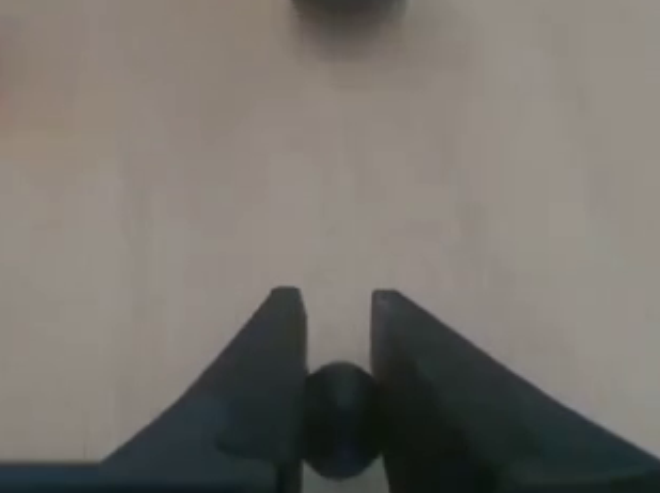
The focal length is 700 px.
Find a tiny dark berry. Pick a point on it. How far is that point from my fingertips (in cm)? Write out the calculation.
Where the fingertips would meet: at (340, 345), depth ≈ 10.9 cm
Tiny dark berry: at (332, 419), depth ≈ 9.6 cm
Ahead = object depth − fingertip depth = 9.6 − 10.9 = -1.3 cm
Right of the fingertips ≈ -0.2 cm
Down from the fingertips ≈ 0.8 cm
Total distance = √(ahead² + right² + down²) = √((-1.3)² + (-0.2)² + 0.8²) = 1.5 cm
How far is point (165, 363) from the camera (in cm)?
12.2
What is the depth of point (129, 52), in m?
0.16
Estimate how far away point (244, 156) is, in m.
0.15
